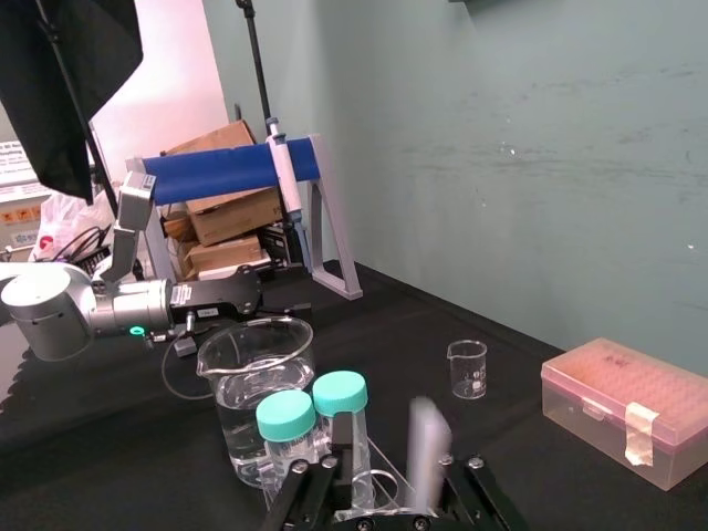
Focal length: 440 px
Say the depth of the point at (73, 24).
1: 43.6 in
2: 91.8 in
1: 43.6 in
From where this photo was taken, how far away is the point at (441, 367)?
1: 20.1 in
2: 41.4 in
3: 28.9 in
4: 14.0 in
1: 20.1 in
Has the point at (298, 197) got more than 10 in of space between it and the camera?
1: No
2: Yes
2: Yes
